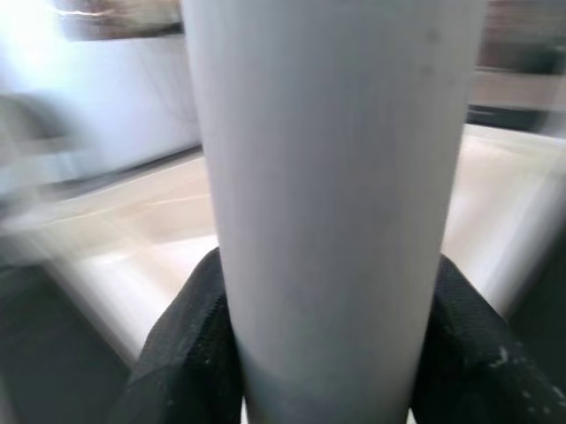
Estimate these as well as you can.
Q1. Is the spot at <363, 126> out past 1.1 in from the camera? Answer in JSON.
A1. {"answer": true}

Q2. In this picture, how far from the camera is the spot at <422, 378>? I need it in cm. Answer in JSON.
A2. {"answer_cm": 6.3}

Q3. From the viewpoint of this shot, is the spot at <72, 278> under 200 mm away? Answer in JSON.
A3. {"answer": false}

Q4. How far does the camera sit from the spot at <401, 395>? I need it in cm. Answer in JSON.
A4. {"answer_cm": 6.2}

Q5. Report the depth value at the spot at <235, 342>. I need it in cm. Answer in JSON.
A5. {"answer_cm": 6.3}

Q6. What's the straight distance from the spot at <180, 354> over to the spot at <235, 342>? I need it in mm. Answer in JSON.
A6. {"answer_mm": 11}

